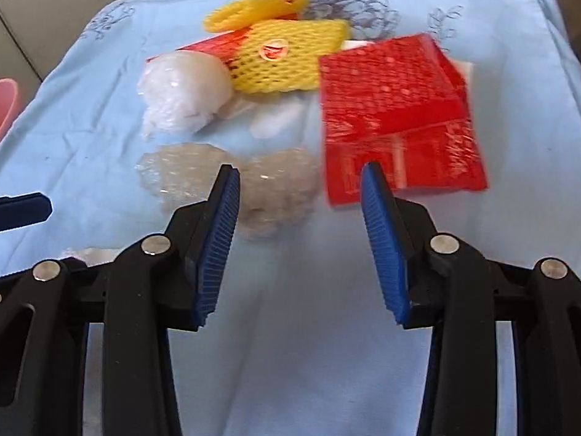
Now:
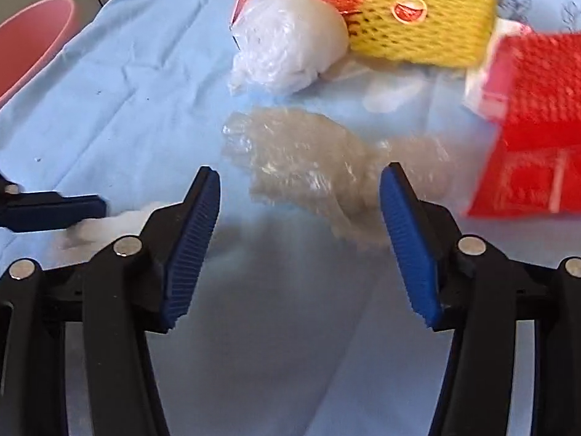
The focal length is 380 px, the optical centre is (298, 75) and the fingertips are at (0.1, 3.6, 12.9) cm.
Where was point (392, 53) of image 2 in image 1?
[265, 86]
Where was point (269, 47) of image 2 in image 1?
[165, 99]
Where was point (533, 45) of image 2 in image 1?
[339, 59]
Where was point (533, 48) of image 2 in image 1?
[340, 61]
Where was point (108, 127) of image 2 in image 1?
[57, 186]
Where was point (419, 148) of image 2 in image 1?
[283, 158]
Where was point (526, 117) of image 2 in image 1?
[343, 116]
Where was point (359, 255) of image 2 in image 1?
[253, 251]
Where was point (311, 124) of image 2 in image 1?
[199, 152]
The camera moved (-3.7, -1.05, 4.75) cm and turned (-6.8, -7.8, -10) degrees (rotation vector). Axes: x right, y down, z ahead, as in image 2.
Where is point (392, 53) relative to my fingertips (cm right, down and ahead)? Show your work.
In image 1: (265, 86)
Lens distortion: small
Corrected for the turn = (265, 86) rotated by (6.8, 7.8, 10) degrees = (319, 40)
Disparity in x = 319 − 392 = -73 px
Pixels from centre = 319 − 298 = 21 px
Depth = (focal length × move right − pixels from centre × move ahead) ÷ disparity = (380 × (-3.7) − 21 × 4.75) ÷ (-73) = (-1406 − 99.75) ÷ (-73) = -1505.75 ÷ (-73) = 20.6 cm
Right of the camera = (x − centre x) × depth ÷ focal length = (392 − 298) × 20.6 ÷ 380 = 5.1 cm
Down from the camera = (y − centre y) × depth ÷ focal length = (53 − 75) × 20.6 ÷ 380 = -1.2 cm
From the fingertips = (right, down, depth) − fingertips = (5.1, -1.2, 20.6) − (0.1, 3.6, 12.9) = (5.0, -4.8, 7.7) cm
Would the fingertips close on that exact spot? no
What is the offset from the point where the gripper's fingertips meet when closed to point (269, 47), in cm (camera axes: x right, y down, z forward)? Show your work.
In image 1: (165, 99)
Lens distortion: too large to triangulate
Depth by eye ≈ 19.1 cm
Right of the camera = (x − centre x) × depth ÷ focal length = (269 − 298) × 19.1 ÷ 380 = -1.5 cm
Down from the camera = (y − centre y) × depth ÷ focal length = (47 − 75) × 19.1 ÷ 380 = -1.4 cm
From the fingertips = (right, down, depth) − fingertips = (-1.5, -1.4, 19.1) − (0.1, 3.6, 12.9) = (-1.6, -5.0, 6.2) cm
Would the fingertips close on that exact spot? no
